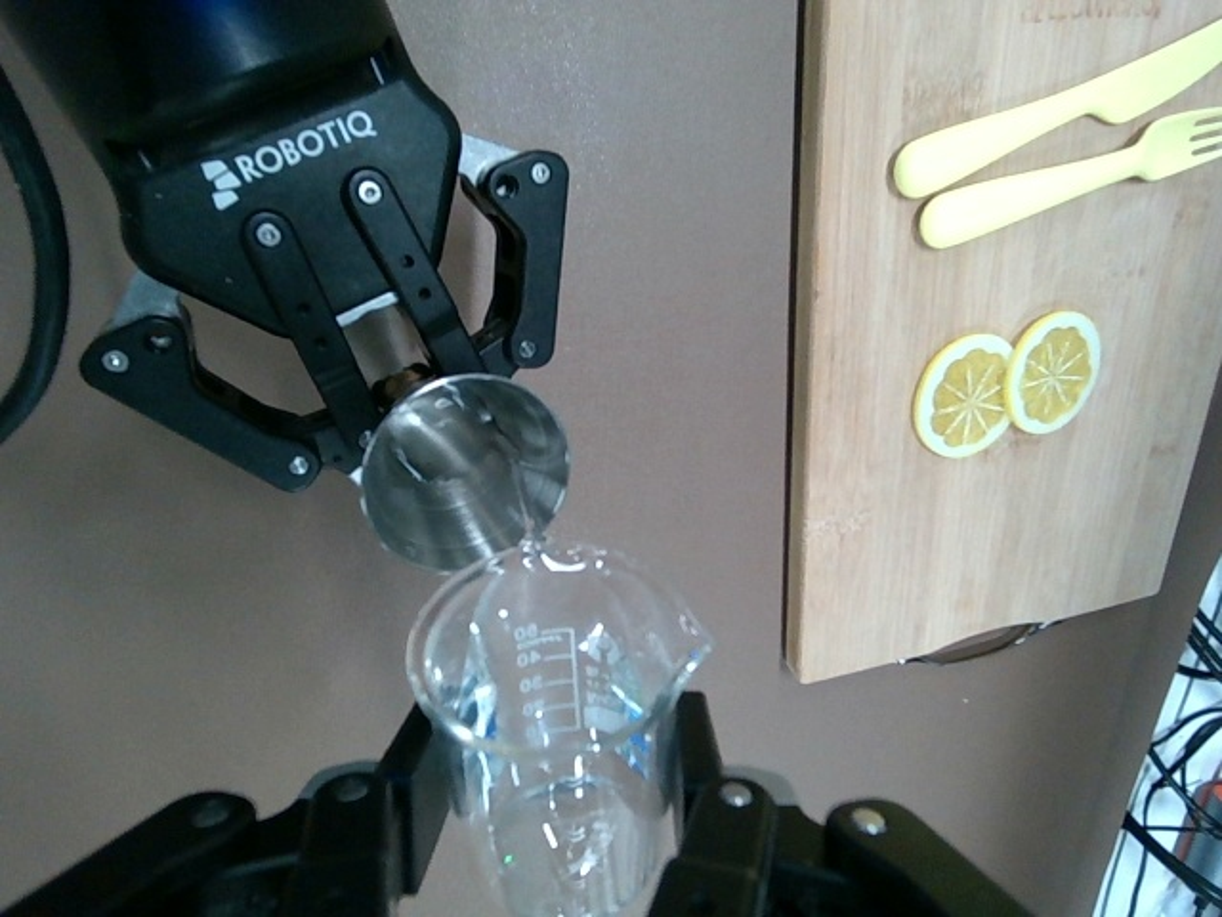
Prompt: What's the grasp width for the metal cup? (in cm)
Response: 4.0

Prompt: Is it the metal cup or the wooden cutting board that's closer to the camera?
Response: metal cup

